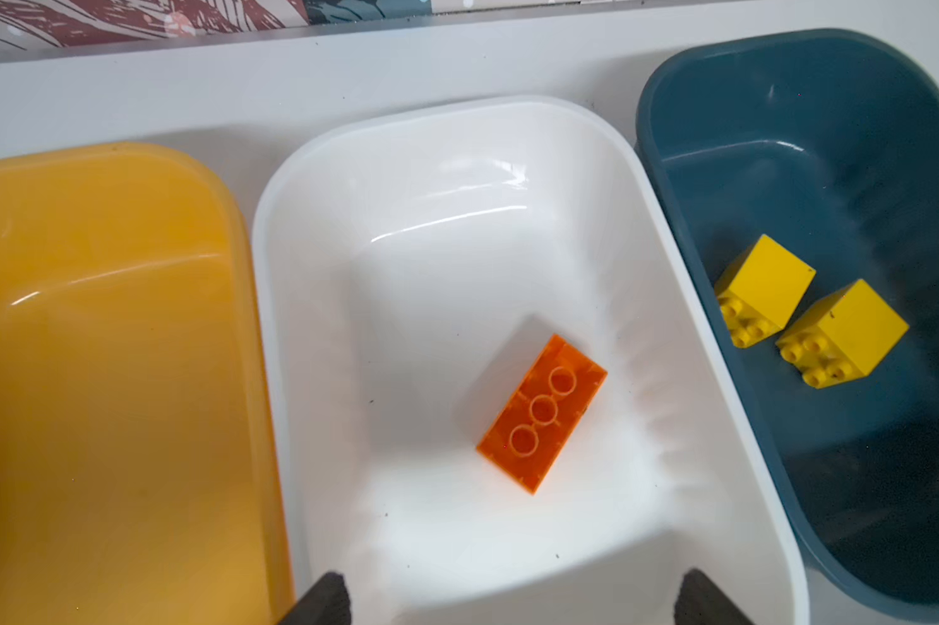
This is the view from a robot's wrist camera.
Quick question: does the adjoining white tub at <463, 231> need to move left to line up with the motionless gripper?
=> No.
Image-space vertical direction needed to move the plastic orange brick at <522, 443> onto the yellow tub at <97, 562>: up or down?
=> Down.
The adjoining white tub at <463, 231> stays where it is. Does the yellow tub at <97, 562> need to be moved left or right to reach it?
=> Right.
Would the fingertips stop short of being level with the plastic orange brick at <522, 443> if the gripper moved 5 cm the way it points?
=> Yes.
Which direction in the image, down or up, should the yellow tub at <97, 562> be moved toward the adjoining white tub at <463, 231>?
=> Up.
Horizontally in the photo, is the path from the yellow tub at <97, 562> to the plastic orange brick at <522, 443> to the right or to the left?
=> Right.
